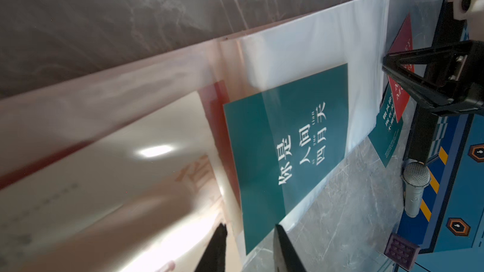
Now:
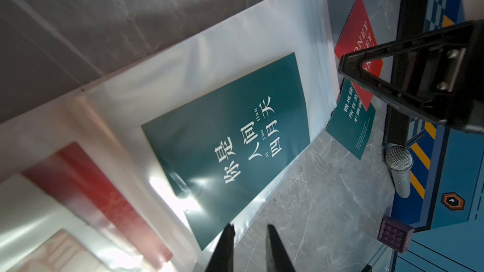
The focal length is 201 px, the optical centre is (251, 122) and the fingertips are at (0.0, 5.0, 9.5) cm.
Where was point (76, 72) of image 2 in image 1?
[232, 20]
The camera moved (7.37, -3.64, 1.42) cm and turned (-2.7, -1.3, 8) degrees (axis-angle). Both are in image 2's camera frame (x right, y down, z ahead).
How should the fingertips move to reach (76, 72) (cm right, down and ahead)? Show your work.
Match in image 1: (232, 20)
Lens distortion: small
Corrected for the turn = (232, 20) rotated by (2.7, 1.3, -8) degrees = (221, 12)
Shift in x = 221 - 76 = 145 px
Pixels from centre = 221 - 251 = -30 px
Depth = (focal length * move right - pixels from centre * move ahead) / shift = (201 * 7.37 - (-30) * 1.42) / 145 = (1481.37 - (-42.6)) / 145 = 1523.97 / 145 = 10.5 cm
Right of the camera ≈ -9.1 cm
Down from the camera ≈ -2.4 cm
Offset = (right, down, depth) - fingertips = (-9.1, -2.4, 10.5) - (0.0, 5.0, 9.5) = (-9.1, -7.4, 1.0) cm
Is that point where the fingertips would close? no
